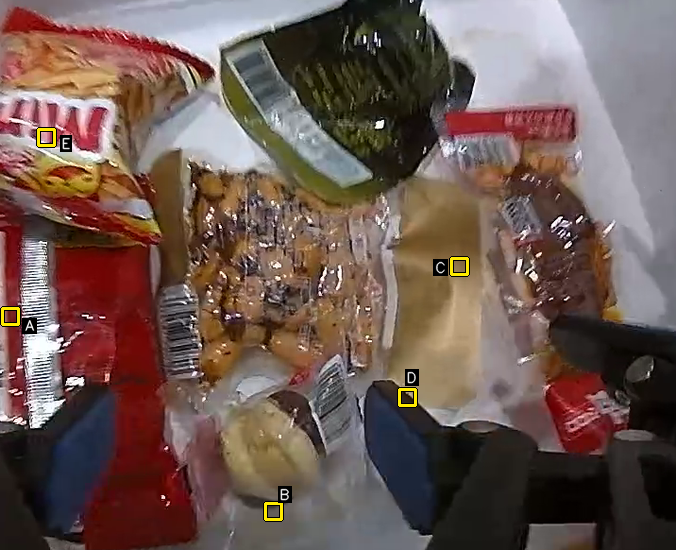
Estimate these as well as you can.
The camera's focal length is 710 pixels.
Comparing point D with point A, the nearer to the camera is point D.
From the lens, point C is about 22.4 cm away.
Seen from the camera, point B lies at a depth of 21.7 cm.
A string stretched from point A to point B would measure 10.2 cm.
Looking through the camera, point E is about 17.8 cm away.
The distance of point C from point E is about 13.1 cm.
